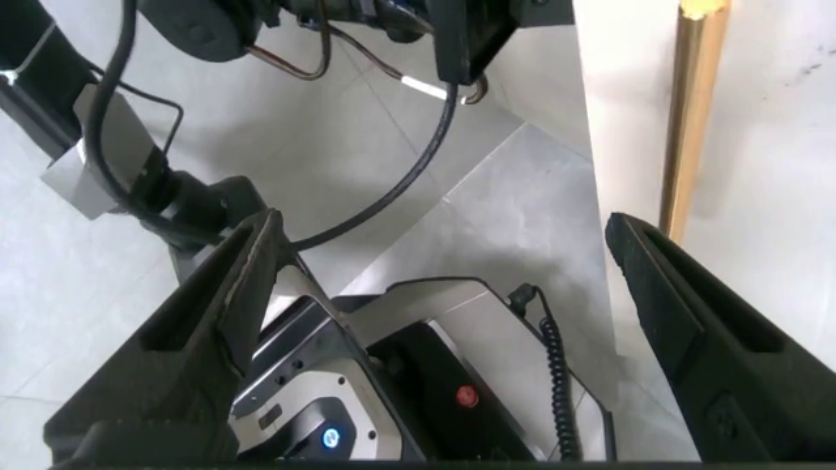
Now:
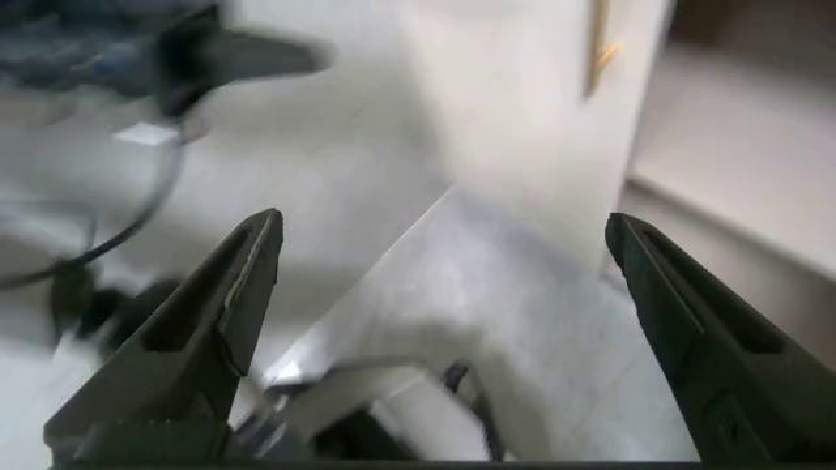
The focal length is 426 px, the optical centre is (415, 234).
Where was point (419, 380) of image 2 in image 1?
[483, 296]
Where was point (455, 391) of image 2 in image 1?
[520, 313]
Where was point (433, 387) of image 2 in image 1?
[496, 301]
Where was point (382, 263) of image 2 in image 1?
[453, 190]
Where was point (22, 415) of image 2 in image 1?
[122, 303]
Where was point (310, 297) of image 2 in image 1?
[378, 221]
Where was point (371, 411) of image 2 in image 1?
[430, 326]
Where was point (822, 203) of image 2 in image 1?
out of view
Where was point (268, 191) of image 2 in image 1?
[333, 100]
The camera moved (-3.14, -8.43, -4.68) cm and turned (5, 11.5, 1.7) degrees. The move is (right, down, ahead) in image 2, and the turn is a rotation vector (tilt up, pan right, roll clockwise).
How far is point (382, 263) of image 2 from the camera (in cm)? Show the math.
Match in image 1: (453, 190)
Lens distortion: small
Corrected for the turn = (453, 190) rotated by (-5, -11.5, -1.7) degrees = (366, 228)
Shift in y = 228 − 263 = -35 px
Pixels from centre = 228 − 234 = -6 px
Depth = (focal length × move down − pixels from centre × move ahead) ÷ shift = (426 × (-8.43) − (-6) × (-4.68)) ÷ (-35) = (-3591.18 − 28.08) ÷ (-35) = -3619.26 ÷ (-35) = 103.4 cm
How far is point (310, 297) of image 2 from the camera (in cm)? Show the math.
Match in image 1: (378, 221)
Lens distortion: small
Corrected for the turn = (378, 221) rotated by (-5, -11.5, -1.7) degrees = (289, 261)
Shift in y = 261 − 297 = -36 px
Pixels from centre = 261 − 234 = 27 px
Depth = (focal length × move down − pixels from centre × move ahead) ÷ shift = (426 × (-8.43) − 27 × (-4.68)) ÷ (-36) = (-3591.18 − (-126.36)) ÷ (-36) = -3464.82 ÷ (-36) = 96.2 cm
